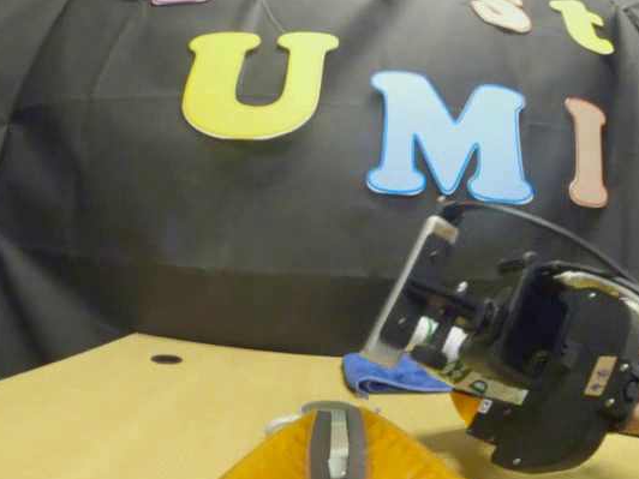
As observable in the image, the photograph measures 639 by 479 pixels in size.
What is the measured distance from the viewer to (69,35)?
28.55 inches

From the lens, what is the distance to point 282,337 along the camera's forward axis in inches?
29.81

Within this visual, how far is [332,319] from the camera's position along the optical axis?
29.59 inches

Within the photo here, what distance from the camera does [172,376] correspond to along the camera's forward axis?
55.4 centimetres

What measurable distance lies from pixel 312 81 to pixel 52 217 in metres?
0.67

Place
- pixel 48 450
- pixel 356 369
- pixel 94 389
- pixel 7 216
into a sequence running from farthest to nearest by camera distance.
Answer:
pixel 7 216 > pixel 356 369 > pixel 94 389 > pixel 48 450

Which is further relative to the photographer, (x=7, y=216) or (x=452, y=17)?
(x=452, y=17)

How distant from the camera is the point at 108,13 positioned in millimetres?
751

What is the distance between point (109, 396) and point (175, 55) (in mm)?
792

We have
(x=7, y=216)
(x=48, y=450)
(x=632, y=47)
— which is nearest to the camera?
(x=48, y=450)

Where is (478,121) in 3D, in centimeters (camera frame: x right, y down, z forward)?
(34.2, -29.3, 76.1)

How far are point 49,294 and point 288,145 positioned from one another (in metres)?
0.67

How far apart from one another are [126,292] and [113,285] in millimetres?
35

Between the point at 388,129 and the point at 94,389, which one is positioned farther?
the point at 388,129

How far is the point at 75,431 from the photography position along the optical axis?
31.7 centimetres

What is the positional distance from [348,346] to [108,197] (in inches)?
24.00

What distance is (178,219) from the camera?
2.417 ft

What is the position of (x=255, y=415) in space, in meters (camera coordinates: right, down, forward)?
(-0.084, 0.253, 0.443)

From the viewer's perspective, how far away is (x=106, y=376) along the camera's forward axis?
50.6 cm

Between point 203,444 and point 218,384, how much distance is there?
19.7 cm

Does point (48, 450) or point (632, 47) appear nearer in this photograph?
point (48, 450)

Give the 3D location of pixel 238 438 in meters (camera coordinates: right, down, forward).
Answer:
(-0.094, 0.252, 0.375)

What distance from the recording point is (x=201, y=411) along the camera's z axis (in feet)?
1.44
